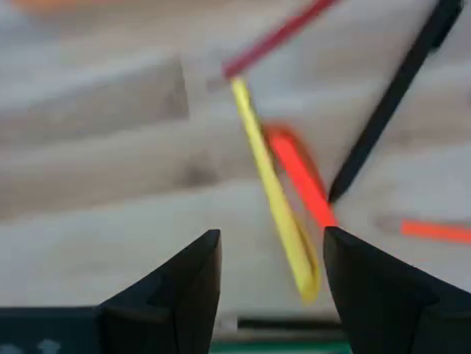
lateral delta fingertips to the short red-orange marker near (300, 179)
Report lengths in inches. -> Right 1.0 in.
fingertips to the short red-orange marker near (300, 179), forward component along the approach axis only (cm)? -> 8.9 cm.
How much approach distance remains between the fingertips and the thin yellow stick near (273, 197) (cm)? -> 8.6 cm.
